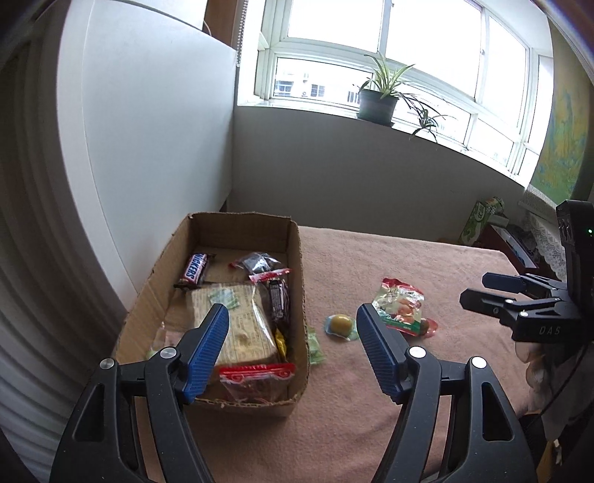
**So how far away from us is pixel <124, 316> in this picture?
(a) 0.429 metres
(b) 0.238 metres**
b

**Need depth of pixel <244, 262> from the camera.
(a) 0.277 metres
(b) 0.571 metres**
a

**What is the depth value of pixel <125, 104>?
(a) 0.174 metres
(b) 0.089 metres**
a

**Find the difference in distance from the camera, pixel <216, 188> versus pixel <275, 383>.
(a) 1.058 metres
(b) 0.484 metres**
b

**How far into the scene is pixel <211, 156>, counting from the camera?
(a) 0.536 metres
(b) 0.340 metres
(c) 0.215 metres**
a

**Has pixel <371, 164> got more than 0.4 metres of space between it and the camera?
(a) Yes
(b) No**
a

